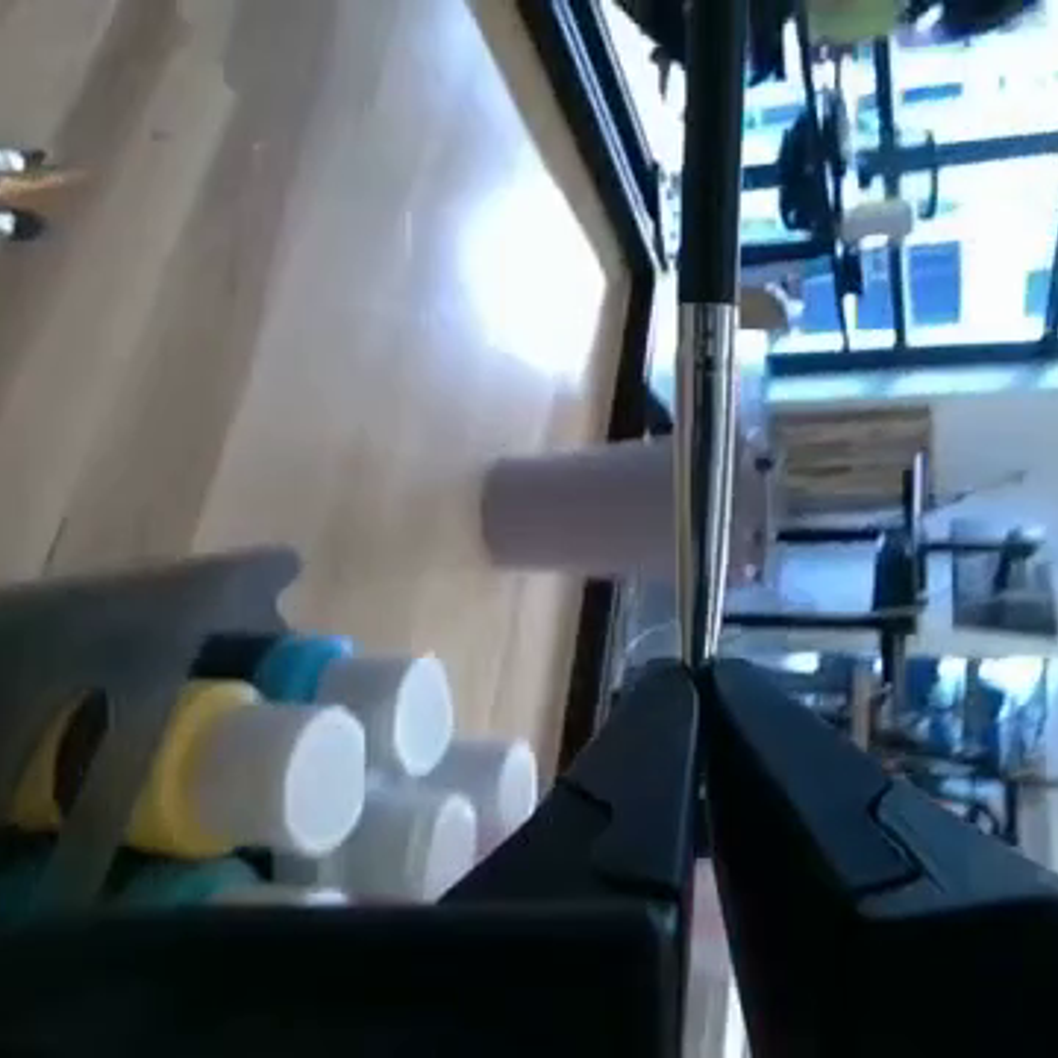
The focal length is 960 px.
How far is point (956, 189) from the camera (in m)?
4.094
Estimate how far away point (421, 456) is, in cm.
41.2
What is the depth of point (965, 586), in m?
3.360
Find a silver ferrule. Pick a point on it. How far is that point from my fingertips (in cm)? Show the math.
Where the fingertips would meet: pixel (712, 690), depth ≈ 10.9 cm
Silver ferrule: pixel (706, 321), depth ≈ 10.0 cm
Ahead = object depth − fingertip depth = 10.0 − 10.9 = -0.9 cm
Right of the fingertips ≈ -0.1 cm
Down from the fingertips ≈ -4.0 cm
Distance = √(ahead² + right² + down²) = √((-0.9)² + (-0.1)² + (-4.0)²) = 4.1 cm
